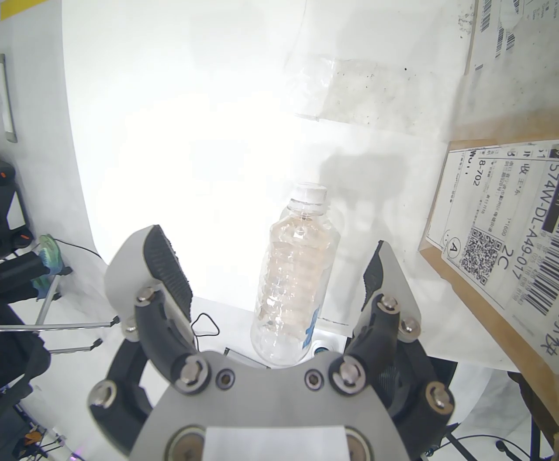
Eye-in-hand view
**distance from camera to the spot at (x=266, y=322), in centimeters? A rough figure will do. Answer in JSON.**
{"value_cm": 20}

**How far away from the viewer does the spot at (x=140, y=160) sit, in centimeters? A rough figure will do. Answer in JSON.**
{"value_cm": 24}

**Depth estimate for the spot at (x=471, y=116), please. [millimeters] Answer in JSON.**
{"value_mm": 133}

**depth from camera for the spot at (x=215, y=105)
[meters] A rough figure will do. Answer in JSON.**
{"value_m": 0.20}

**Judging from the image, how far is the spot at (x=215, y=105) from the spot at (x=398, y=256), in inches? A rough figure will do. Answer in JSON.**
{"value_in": 9}

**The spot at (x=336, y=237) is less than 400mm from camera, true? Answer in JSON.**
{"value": true}

